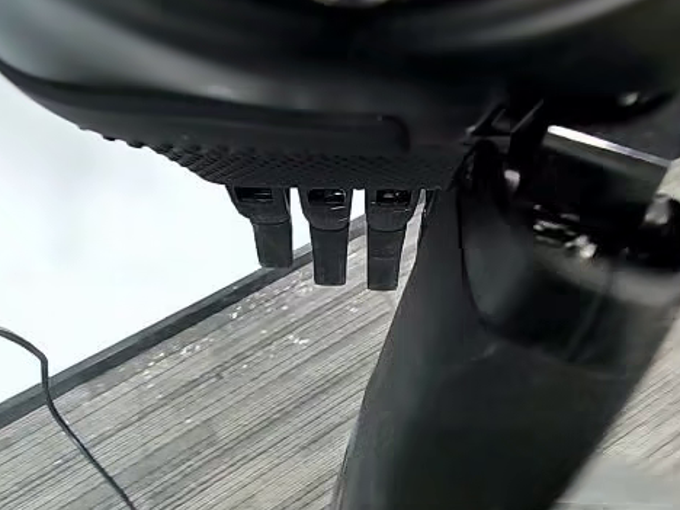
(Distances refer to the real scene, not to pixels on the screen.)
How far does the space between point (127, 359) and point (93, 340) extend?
0.156 feet

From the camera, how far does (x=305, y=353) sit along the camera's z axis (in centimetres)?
61.5

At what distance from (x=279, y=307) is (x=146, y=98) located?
586 mm

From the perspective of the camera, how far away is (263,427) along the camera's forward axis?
1.942 feet

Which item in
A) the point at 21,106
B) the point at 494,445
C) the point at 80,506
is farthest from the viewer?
the point at 80,506

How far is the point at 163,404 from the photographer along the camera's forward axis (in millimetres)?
595

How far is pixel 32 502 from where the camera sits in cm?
56.8

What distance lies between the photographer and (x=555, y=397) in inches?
2.28

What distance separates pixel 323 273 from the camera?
15.5cm

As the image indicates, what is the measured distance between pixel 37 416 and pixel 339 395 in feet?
1.27

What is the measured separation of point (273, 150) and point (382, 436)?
5.1cm

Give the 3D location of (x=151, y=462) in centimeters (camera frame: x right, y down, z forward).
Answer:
(-24.2, 26.8, 57.9)

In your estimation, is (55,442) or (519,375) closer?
(519,375)

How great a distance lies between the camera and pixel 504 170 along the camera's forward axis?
59mm

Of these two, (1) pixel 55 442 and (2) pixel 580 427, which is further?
(1) pixel 55 442

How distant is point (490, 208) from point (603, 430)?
0.04 meters

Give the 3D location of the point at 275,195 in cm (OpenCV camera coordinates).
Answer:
(-1.8, -1.6, 12.5)

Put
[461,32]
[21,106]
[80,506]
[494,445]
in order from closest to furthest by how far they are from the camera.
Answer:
[461,32], [494,445], [21,106], [80,506]

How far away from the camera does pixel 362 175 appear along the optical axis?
0.257 ft

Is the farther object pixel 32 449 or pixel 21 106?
pixel 32 449

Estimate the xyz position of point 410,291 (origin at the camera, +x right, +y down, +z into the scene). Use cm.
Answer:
(1.3, 0.7, 7.8)

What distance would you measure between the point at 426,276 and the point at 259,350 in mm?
571

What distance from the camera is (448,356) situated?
0.06 metres
